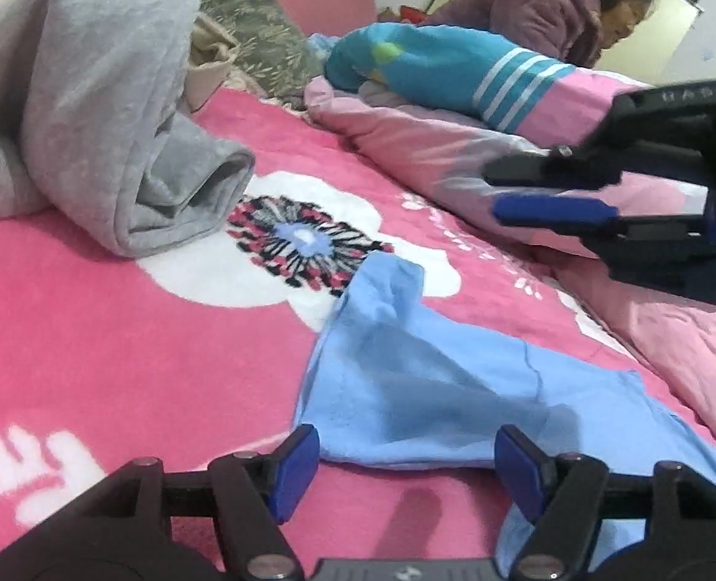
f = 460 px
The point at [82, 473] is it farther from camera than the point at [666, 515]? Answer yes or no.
yes
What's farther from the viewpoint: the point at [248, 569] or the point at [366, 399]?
the point at [366, 399]
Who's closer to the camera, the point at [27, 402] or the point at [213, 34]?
the point at [27, 402]
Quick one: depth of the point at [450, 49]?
approximately 578 millimeters
